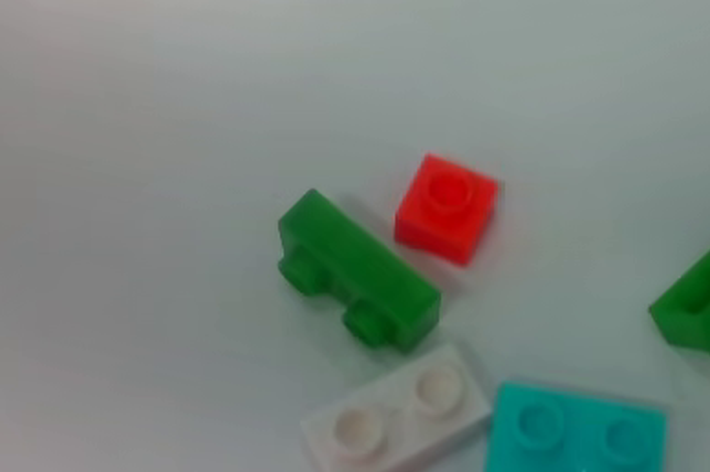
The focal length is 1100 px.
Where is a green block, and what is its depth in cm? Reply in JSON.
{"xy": [332, 257], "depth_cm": 20.3}
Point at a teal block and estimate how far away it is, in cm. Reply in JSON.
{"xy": [575, 461], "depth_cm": 20.0}
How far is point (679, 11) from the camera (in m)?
0.249
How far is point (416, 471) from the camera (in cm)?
20.2
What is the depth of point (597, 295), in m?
0.220
